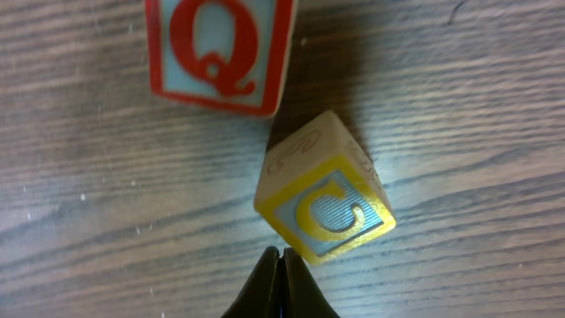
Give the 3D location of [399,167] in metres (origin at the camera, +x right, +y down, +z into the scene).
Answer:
(0.044, 0.003, 0.104)

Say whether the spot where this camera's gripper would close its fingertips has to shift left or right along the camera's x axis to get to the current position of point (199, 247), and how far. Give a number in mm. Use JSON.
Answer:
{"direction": "left", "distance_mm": 37}

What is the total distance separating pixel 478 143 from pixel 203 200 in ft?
0.343

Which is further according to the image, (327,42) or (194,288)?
(194,288)

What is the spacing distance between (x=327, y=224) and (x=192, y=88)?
0.172 feet

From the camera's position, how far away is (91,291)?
15.5cm

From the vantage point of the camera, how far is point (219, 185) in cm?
11.4

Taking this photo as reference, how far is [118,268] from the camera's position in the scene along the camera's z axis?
14.4 cm

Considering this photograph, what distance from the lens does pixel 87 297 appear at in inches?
6.20

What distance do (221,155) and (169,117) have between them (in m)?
0.023

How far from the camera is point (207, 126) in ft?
0.335

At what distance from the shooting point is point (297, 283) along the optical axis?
0.222ft

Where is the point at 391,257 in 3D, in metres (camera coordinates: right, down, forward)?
(0.049, 0.044, 0.126)

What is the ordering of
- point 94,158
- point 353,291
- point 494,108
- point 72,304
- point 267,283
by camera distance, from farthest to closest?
point 72,304 > point 353,291 > point 94,158 > point 494,108 > point 267,283

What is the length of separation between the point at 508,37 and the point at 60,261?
0.208 metres

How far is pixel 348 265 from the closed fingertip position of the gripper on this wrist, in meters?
0.049

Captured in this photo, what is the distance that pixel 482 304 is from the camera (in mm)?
136

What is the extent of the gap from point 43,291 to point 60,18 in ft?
0.497

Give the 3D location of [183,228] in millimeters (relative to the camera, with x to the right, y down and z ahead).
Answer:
(-43, 31, 127)

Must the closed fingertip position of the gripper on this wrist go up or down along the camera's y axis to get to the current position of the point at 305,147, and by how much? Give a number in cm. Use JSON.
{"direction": "up", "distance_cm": 3.8}

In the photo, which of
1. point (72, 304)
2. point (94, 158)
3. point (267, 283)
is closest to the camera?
point (267, 283)

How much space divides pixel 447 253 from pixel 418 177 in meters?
0.043

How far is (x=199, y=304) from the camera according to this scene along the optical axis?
0.152 m

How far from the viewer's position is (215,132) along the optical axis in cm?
10.3

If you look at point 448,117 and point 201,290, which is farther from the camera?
point 201,290

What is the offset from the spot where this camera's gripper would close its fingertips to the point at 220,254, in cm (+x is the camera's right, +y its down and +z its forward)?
(-2.8, 1.0, 3.8)

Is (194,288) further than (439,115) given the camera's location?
Yes
